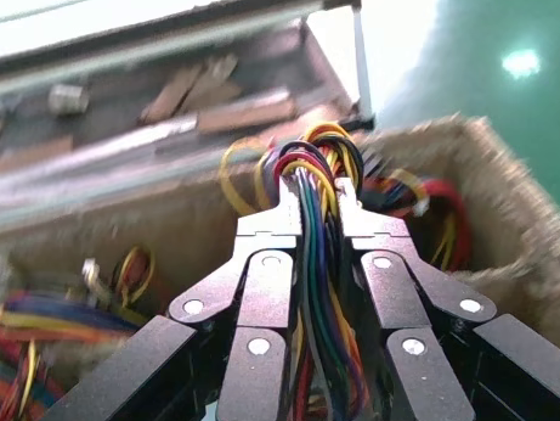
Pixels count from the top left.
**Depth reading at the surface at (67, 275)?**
12.9 inches

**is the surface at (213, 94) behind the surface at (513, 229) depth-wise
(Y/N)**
Y

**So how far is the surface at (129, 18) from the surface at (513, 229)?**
32.2 inches

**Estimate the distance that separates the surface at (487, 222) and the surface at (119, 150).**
46.3 inches

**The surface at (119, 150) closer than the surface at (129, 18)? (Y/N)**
N

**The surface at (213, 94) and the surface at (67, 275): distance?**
46.3 inches

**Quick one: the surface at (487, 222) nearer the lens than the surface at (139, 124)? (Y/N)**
Y

